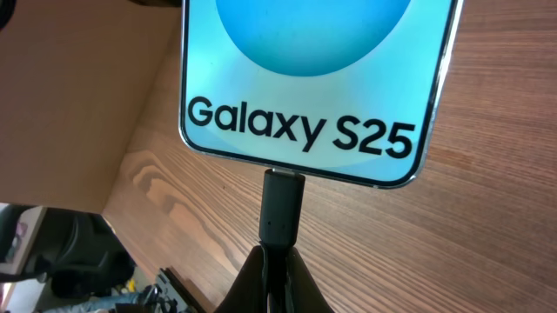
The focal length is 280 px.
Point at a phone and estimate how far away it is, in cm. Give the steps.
Pixel: (314, 74)
Edges: (181, 93), (439, 93)
Size in the image = 439 − 181 = 258 px
Actual size ≈ 6.5 cm
Depth = focal length × actual size / size in the image = 280 × 6.5 / 258 = 7.1 cm
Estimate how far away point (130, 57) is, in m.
0.77
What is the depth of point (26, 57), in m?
0.63
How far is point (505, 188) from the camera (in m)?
0.27
